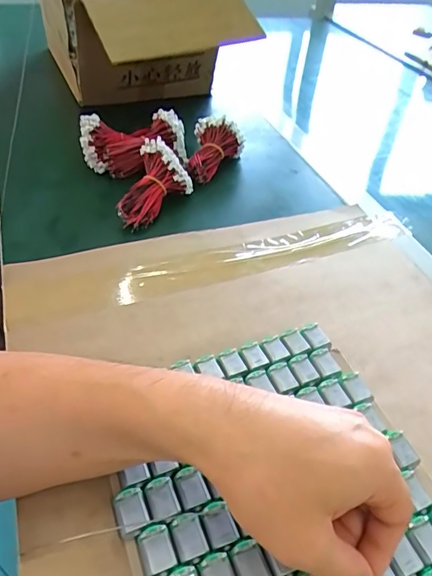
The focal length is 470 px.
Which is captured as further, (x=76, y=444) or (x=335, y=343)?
(x=335, y=343)

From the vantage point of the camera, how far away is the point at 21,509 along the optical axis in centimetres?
30.1

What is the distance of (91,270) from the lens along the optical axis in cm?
47.3

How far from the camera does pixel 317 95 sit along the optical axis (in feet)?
4.924

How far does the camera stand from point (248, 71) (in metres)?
1.202

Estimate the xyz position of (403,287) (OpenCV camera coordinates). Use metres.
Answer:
(0.191, -0.001, 0.475)

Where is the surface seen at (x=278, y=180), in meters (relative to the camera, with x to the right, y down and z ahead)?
(0.084, -0.144, 0.627)

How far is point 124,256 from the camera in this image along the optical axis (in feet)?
1.590

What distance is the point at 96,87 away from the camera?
694 mm

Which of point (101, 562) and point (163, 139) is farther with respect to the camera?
point (163, 139)

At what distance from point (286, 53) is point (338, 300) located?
1026 mm

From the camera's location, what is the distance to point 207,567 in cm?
27.1

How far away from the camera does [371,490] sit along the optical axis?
223 millimetres

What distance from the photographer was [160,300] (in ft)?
1.473

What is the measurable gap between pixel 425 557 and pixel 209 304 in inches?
10.03

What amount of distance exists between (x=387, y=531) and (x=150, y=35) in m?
0.537

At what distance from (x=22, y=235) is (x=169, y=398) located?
0.336 m

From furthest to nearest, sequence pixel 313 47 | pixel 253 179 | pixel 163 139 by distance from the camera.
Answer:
pixel 313 47 > pixel 253 179 > pixel 163 139

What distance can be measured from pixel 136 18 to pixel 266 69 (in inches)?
32.25

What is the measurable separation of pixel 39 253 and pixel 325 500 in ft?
1.220

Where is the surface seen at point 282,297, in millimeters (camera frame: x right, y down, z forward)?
(64, 9, 450)

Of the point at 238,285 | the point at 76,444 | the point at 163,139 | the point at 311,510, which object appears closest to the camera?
the point at 311,510

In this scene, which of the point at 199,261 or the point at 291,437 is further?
the point at 199,261
